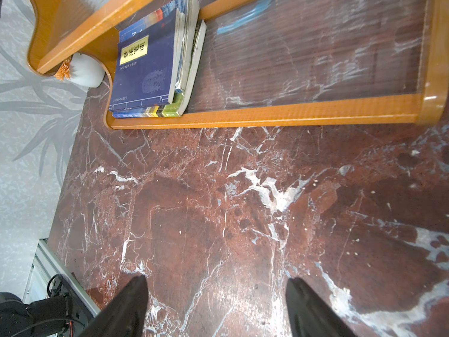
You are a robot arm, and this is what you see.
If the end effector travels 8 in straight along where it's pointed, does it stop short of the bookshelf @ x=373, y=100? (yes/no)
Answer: No
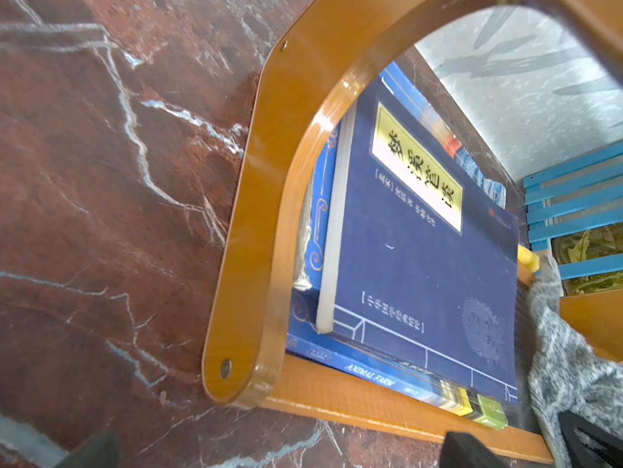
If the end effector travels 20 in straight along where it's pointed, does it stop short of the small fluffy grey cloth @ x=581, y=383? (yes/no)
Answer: No
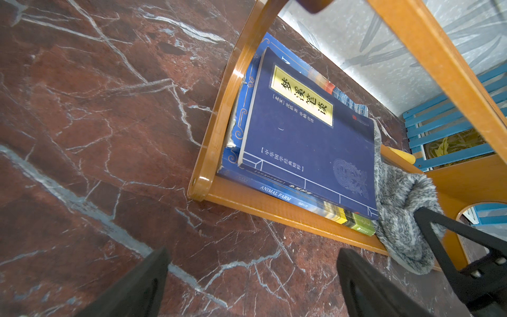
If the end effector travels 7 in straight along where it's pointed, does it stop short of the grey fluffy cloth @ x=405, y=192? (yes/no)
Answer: No
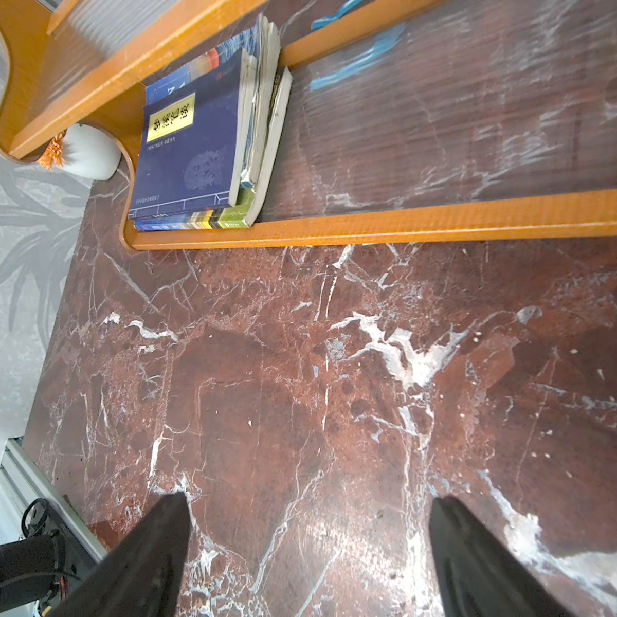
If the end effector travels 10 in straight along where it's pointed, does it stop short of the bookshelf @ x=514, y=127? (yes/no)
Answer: No
